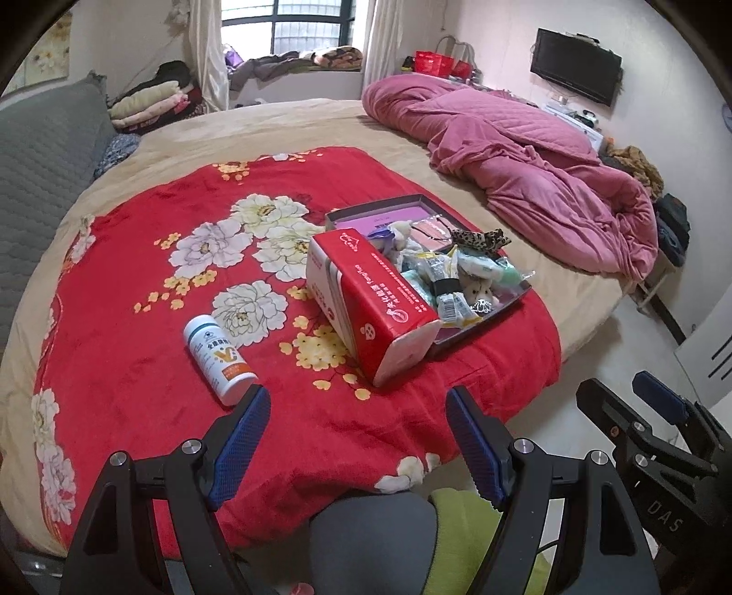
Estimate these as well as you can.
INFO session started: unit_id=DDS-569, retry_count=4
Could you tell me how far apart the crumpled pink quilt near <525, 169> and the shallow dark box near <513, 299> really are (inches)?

15.6 inches

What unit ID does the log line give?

DDS-569

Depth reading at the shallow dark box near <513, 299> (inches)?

15.0 inches

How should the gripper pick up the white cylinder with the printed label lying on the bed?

Close the jaws gently across its sides near the middle so it doesn't roll away.

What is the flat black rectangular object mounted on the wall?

A television

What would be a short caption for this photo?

Robot grippers over a cluttered bed

